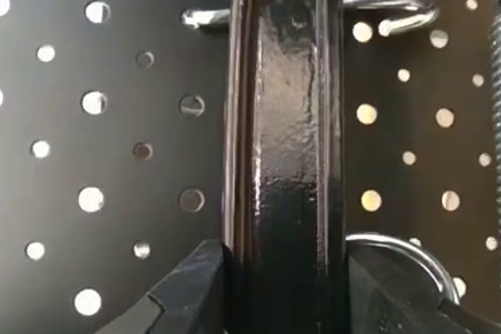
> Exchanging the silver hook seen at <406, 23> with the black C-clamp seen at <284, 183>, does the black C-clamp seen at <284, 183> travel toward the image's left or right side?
Right
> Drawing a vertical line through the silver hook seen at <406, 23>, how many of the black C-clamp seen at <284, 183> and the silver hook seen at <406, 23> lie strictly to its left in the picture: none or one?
One
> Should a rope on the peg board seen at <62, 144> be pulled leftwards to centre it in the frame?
No
